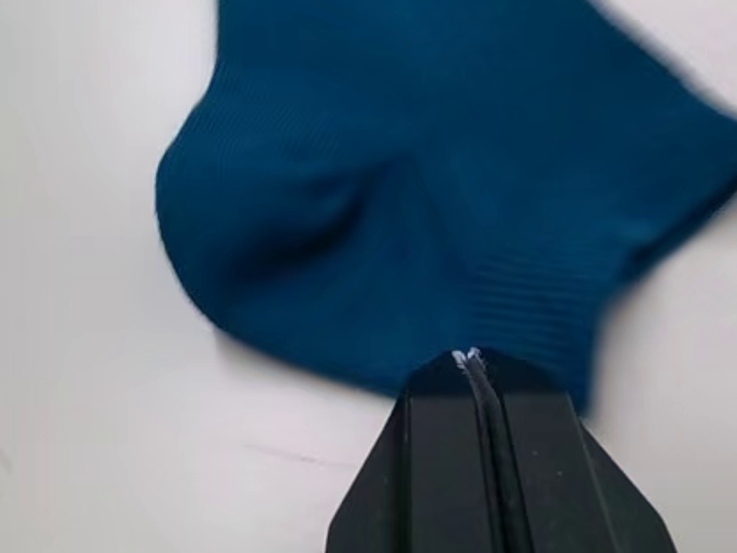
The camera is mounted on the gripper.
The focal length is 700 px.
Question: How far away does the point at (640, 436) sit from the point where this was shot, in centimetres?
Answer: About 9.6 centimetres.

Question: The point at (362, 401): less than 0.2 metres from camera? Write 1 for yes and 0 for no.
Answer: 1

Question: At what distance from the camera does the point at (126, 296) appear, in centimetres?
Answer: It's roughly 12.0 centimetres from the lens.

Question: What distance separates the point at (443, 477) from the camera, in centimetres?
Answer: 6.5 centimetres or so.

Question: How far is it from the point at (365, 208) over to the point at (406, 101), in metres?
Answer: It's about 0.025 metres.

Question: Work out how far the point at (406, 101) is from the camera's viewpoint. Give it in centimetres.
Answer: About 13.4 centimetres.

